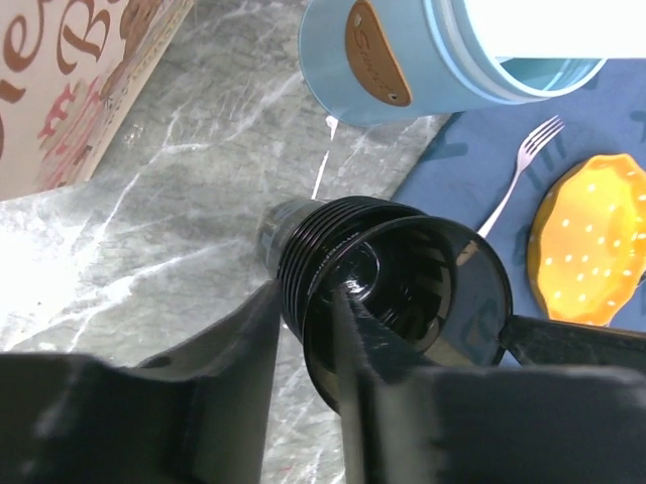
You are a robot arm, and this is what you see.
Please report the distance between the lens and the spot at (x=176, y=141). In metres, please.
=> Approximately 0.26 metres
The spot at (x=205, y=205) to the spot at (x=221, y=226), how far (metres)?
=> Approximately 0.02 metres
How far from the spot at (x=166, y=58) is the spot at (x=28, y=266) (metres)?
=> Approximately 0.15 metres
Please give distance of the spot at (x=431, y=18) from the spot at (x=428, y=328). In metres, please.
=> Approximately 0.14 metres
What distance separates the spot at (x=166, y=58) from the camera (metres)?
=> Approximately 0.24 metres
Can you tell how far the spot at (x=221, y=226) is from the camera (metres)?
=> Approximately 0.28 metres
